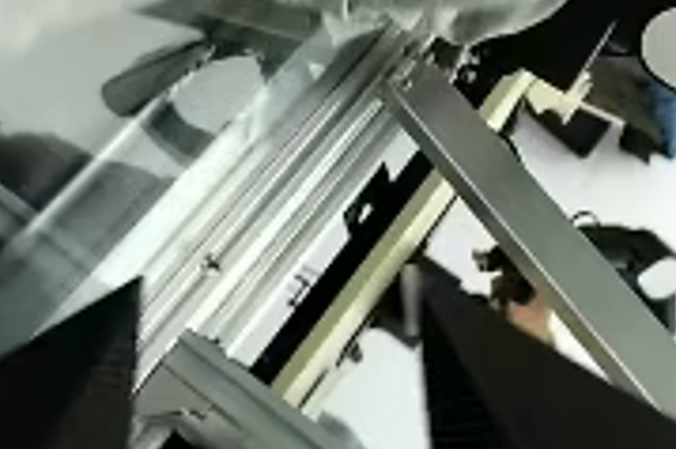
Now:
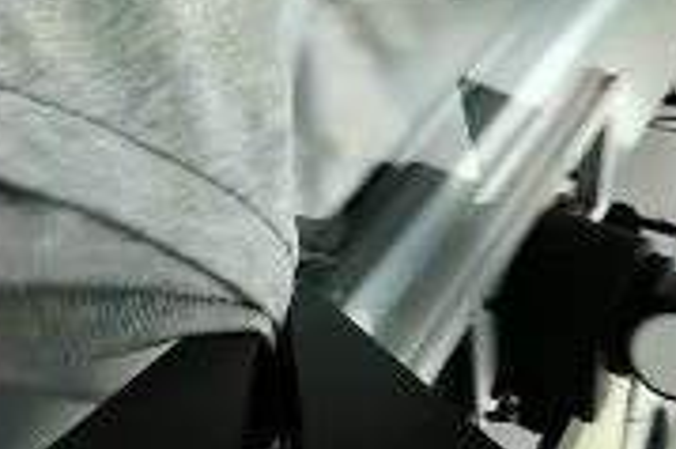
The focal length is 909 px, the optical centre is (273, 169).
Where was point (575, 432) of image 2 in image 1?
[491, 101]
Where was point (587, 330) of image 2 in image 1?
out of view
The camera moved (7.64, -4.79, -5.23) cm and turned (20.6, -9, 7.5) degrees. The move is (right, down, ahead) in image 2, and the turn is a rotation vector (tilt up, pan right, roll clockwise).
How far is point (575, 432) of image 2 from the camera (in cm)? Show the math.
In image 1: (491, 101)
Lens distortion: small
Corrected for the turn = (491, 101) rotated by (-20.6, 9, -7.5) degrees = (671, 399)
Shift in x = 671 − 575 = 96 px
Pixels from centre = 671 − 273 = 398 px
Depth = (focal length × move right − pixels from centre × move ahead) / shift = (909 × 7.64 − 398 × (-5.23)) / 96 = (6944.76 − (-2081.54)) / 96 = 9026.3 / 96 = 94.0 cm
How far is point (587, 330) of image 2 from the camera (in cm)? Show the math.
In image 1: out of view, so can't triangulate
Depth by eye ≈ 56.4 cm
